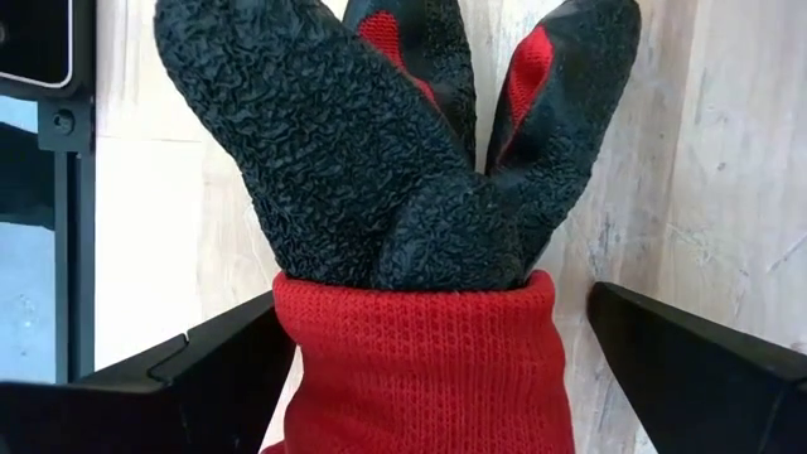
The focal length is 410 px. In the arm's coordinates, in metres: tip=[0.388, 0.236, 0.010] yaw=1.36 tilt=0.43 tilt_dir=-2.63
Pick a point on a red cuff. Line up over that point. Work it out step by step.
Red cuff: pixel (433, 377)
Where the gripper would land: (445, 301)
Error right in the image: about 0.007 m (measured parallel to the ground, though from here the point appears left of the landing spot)
Error up in the image: about -0.003 m
Image right, in the arm's axes = (cos(yaw), sin(yaw)) = (cos(1.36), sin(1.36)) = (0.209, 0.978)
Image up, in the arm's axes = (-sin(yaw), cos(yaw)) = (-0.978, 0.209)
Move = error right * image right + error up * image up = 0.007 * (0.209, 0.978) + (-0.003) * (-0.978, 0.209) = (0.004, 0.006) m
Goal = tip + move = (0.388, 0.236) + (0.004, 0.006) = (0.392, 0.242) m
Distance to move = sqrt(0.004^2 + 0.006^2) = 0.007 m
Already lined up (within 0.02 m)? 0.007 < 0.02, so yes
